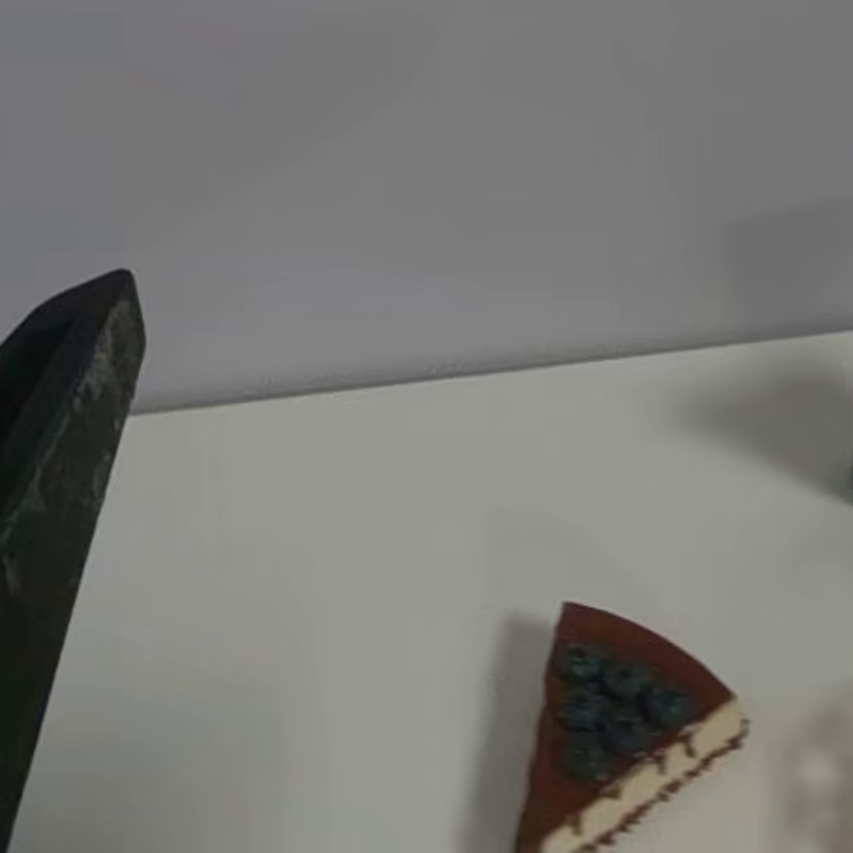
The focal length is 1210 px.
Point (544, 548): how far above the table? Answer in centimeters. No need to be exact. Roughly 0 centimetres.
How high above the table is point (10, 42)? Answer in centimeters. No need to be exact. Roughly 21 centimetres.
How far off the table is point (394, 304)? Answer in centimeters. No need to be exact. Roughly 5 centimetres.
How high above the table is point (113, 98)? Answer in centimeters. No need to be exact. Roughly 18 centimetres.
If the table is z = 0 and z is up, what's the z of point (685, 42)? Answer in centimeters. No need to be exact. Roughly 17 centimetres.
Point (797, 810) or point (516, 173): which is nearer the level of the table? Point (797, 810).
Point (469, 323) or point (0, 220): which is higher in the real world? Point (0, 220).
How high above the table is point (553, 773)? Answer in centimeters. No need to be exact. Roughly 5 centimetres.
